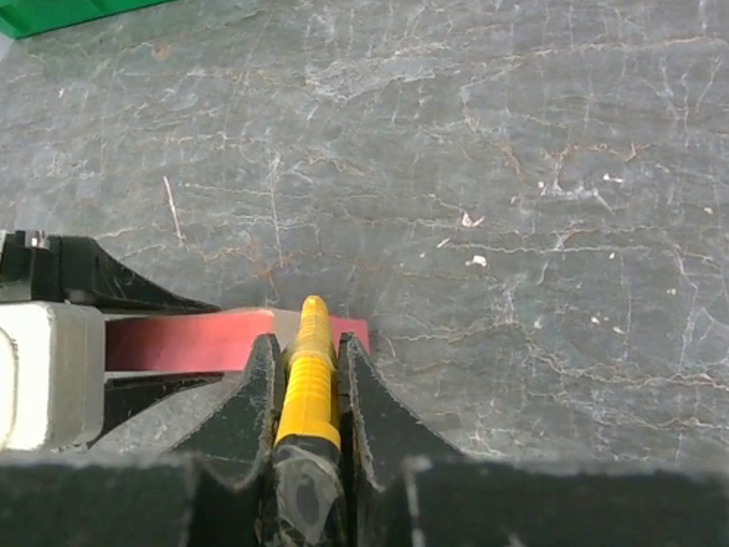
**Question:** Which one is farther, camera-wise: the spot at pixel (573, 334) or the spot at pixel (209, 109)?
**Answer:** The spot at pixel (209, 109).

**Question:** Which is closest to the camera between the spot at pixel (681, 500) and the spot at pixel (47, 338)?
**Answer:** The spot at pixel (681, 500).

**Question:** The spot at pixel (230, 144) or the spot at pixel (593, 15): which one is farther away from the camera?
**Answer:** The spot at pixel (230, 144).

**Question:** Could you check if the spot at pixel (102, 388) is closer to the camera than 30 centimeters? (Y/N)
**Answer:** Y.

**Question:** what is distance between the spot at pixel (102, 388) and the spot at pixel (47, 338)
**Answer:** ~2.7 centimeters.

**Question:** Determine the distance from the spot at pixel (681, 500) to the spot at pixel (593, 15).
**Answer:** ~35.7 centimeters.

